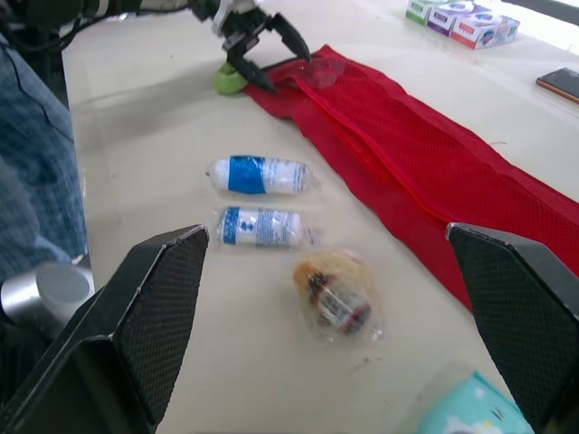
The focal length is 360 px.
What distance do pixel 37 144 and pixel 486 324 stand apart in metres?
0.930

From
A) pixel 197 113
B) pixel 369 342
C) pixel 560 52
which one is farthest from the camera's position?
pixel 560 52

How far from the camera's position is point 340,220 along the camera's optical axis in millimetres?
320

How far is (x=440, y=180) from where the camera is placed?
0.340 meters

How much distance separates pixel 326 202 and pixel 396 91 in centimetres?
21.7

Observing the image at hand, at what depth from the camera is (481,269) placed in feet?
0.278

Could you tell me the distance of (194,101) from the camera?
455 millimetres

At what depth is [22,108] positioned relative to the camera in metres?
0.702

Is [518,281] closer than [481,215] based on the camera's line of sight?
Yes

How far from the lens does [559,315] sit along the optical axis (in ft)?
0.197

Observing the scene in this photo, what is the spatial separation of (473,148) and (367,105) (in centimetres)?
13.3

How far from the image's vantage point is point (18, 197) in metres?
0.769

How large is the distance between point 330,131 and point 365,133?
3.8cm

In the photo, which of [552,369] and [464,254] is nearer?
[552,369]

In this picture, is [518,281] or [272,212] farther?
[272,212]

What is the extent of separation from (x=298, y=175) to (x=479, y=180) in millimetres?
176

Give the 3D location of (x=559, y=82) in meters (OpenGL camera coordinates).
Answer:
(0.373, 0.188, -0.481)

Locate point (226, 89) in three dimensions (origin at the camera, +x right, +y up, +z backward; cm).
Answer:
(-8.4, 16.7, -45.8)

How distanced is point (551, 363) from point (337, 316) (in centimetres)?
18.2

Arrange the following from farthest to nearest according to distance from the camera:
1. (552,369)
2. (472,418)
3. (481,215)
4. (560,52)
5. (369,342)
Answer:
(560,52)
(481,215)
(369,342)
(472,418)
(552,369)

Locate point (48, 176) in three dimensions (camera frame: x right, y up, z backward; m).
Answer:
(-0.571, 0.097, -0.818)

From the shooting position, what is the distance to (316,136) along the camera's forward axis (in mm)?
396

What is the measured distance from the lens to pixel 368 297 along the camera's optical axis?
253 millimetres
